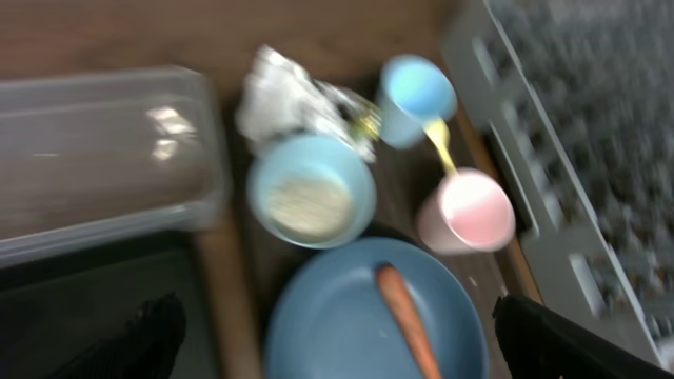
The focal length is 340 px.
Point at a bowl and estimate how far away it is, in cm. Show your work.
Position in the image: (310, 157)
Opposite edges: (311, 135), (311, 247)
Size in the image = 247 − 135 = 112 px
Physical size ≈ 11.7 cm
Distance = focal length × physical size / size in the image = 340 × 11.7 / 112 = 35.5 cm
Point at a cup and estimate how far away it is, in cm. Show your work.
Position in the image: (415, 96)
Opposite edges: (382, 117), (441, 73)
Size in the image = √((441 − 382)² + (117 − 73)²) = 74 px
Physical size ≈ 8.3 cm
Distance = focal length × physical size / size in the image = 340 × 8.3 / 74 = 38.1 cm
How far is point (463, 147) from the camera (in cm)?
45.3
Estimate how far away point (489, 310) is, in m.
0.385
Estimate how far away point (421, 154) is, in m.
0.438
